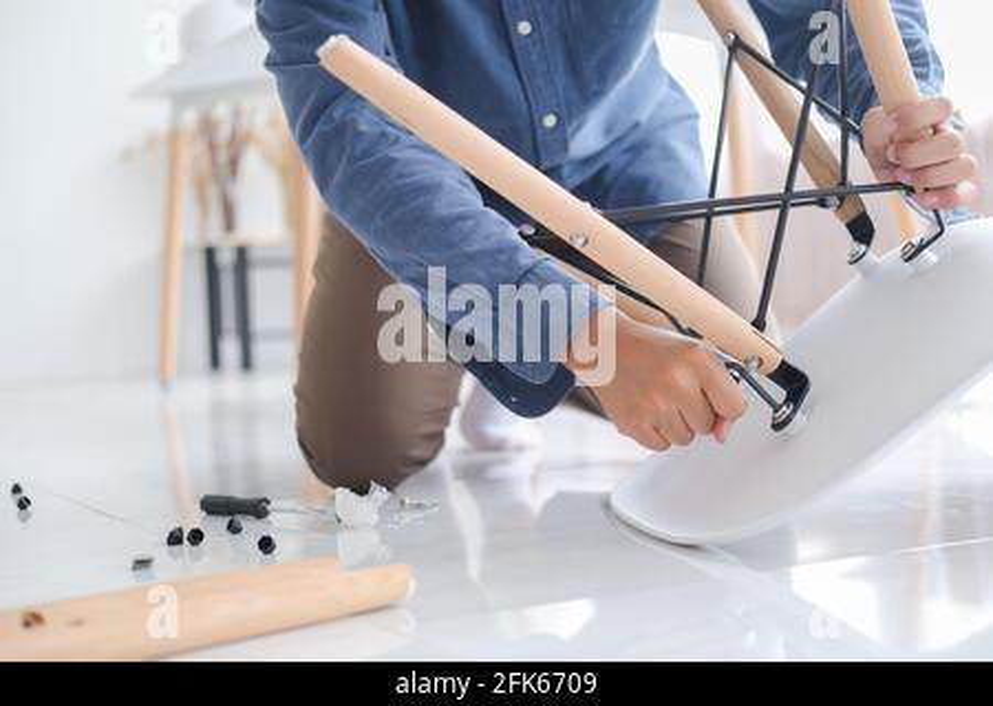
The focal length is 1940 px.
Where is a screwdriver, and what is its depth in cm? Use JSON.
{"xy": [248, 506], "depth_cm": 156.3}
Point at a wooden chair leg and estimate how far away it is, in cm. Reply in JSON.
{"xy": [173, 250], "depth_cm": 311.0}
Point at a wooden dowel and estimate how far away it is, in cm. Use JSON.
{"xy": [546, 199], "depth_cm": 115.0}
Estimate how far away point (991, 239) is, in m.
1.297
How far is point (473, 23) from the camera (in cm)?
156.3
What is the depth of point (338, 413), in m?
1.783
